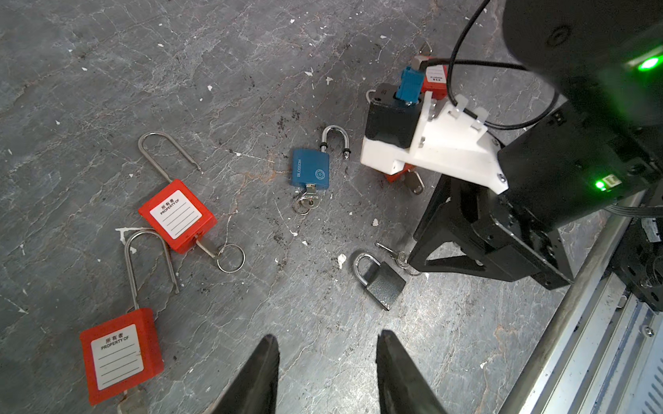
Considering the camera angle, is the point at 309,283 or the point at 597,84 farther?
the point at 309,283

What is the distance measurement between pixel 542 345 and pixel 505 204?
212mm

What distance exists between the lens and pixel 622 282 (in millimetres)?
326

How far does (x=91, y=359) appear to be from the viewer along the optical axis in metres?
0.179

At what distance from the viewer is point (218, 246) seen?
0.772 feet

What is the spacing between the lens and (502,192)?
166 millimetres

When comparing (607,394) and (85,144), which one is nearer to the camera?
(85,144)

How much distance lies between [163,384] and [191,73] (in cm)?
26.8

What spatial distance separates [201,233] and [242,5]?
0.871ft

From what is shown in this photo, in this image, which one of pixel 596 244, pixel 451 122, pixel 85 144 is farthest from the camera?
pixel 596 244

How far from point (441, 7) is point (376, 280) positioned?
1.321 feet

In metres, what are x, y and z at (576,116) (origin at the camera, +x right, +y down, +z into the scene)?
(0.127, -0.044, 0.138)

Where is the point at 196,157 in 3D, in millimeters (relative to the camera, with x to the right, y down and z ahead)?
(-130, -44, 253)

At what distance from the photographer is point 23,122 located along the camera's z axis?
0.745 ft

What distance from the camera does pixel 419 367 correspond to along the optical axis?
0.806ft

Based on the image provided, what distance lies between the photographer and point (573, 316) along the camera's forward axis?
0.299 m

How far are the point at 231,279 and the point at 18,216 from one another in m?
0.171

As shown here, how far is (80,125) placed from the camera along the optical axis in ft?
0.777

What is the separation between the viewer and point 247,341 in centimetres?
22.0

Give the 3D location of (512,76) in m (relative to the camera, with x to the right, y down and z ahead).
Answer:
(0.268, -0.181, 0.392)

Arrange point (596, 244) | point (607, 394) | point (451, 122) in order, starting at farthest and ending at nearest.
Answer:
point (596, 244) > point (607, 394) > point (451, 122)

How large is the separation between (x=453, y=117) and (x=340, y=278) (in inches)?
6.22

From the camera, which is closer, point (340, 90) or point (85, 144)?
point (85, 144)
